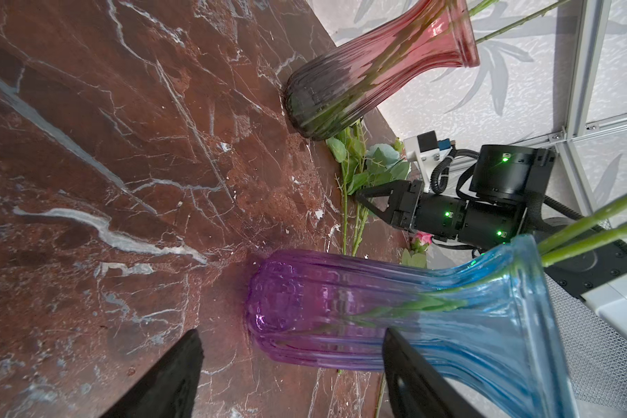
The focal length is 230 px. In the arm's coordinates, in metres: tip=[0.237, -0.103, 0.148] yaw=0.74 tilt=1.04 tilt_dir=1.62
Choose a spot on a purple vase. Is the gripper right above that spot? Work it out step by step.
Purple vase: pixel (356, 319)
Going straight down, the gripper lands at: (157, 311)
Offset right in the image ≈ 0.094 m
Offset up in the image ≈ -0.005 m
Image right, in the arm's axes = (cos(yaw), sin(yaw)) = (cos(0.74), sin(0.74)) = (0.738, 0.674)
Image up, in the arm's axes = (-sin(yaw), cos(yaw)) = (-0.674, 0.738)
Move = offset right * image right + offset up * image up = 0.094 * (0.738, 0.674) + (-0.005) * (-0.674, 0.738) = (0.073, 0.060) m
New position = tip + move = (0.237, -0.103) + (0.073, 0.060) = (0.310, -0.043) m
Distance to move = sqrt(0.073^2 + 0.060^2) = 0.094 m
Lined up (within 0.02 m)? 0.094 >= 0.02, so no
